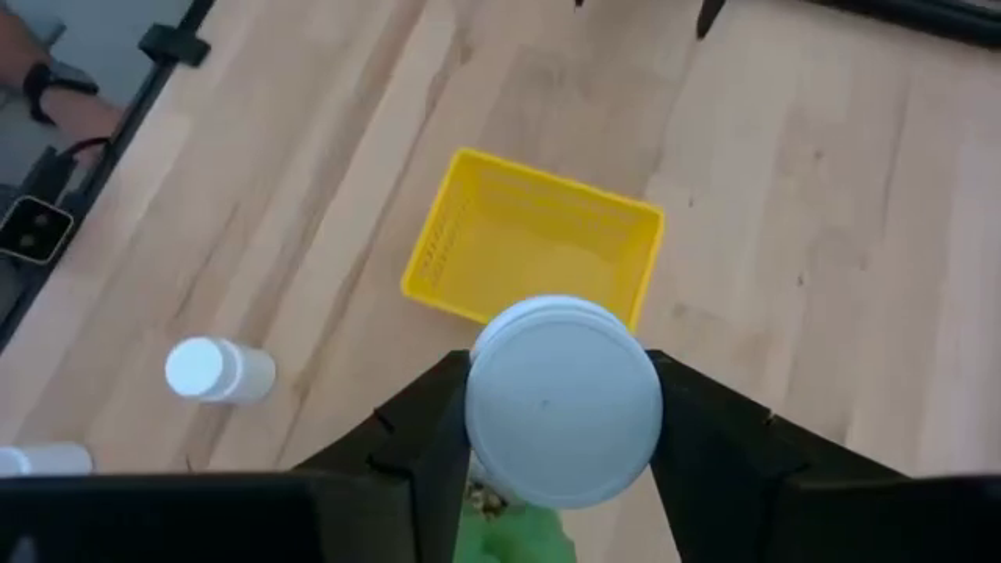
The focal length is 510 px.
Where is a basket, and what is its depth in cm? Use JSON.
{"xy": [532, 258], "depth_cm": 39.3}
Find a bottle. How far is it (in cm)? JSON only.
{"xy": [563, 398], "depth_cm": 9.5}
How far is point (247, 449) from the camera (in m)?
0.361
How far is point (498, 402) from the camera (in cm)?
9.6
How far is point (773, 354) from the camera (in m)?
0.372
